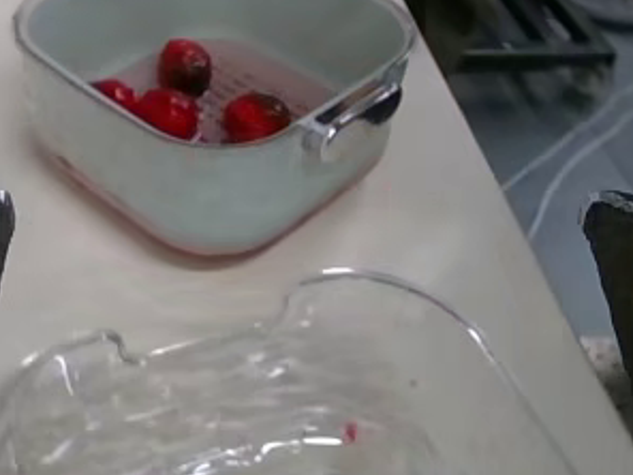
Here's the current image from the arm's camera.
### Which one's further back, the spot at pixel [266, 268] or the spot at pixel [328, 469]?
spot at pixel [266, 268]

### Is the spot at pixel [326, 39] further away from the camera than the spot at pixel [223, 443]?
Yep

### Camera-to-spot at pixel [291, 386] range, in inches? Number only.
12.6

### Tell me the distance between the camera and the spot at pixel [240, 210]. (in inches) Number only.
13.2

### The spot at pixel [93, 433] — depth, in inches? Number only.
11.6

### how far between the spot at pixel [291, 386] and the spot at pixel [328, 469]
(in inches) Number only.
1.4

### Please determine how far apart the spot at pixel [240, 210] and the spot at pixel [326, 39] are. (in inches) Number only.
5.2

